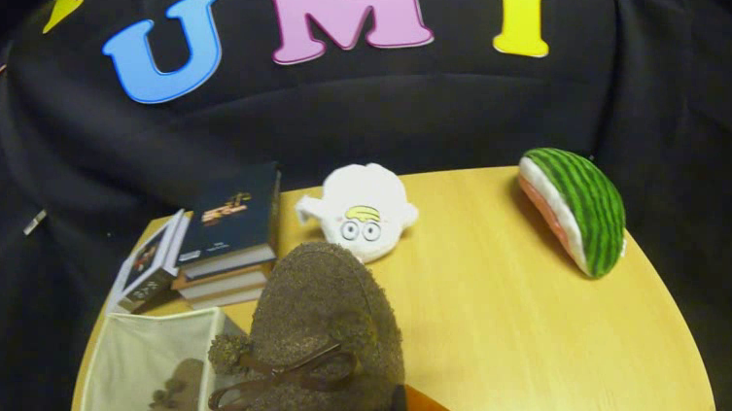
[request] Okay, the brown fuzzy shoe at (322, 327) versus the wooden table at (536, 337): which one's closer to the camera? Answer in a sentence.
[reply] Of the brown fuzzy shoe at (322, 327) and the wooden table at (536, 337), the lower depth value goes to the brown fuzzy shoe.
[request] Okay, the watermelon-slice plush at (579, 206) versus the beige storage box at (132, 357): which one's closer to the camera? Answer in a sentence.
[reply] Of the watermelon-slice plush at (579, 206) and the beige storage box at (132, 357), the lower depth value goes to the beige storage box.
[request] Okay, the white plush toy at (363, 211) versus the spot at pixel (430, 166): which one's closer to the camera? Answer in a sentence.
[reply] Of the white plush toy at (363, 211) and the spot at pixel (430, 166), the lower depth value goes to the white plush toy at (363, 211).
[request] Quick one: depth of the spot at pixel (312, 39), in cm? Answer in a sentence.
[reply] In this image, the depth of the spot at pixel (312, 39) is roughly 61.7 centimetres.
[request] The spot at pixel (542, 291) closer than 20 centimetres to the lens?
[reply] Nope.
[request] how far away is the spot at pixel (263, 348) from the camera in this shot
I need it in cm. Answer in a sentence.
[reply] The camera sees the spot at pixel (263, 348) at a depth of 13.2 centimetres.
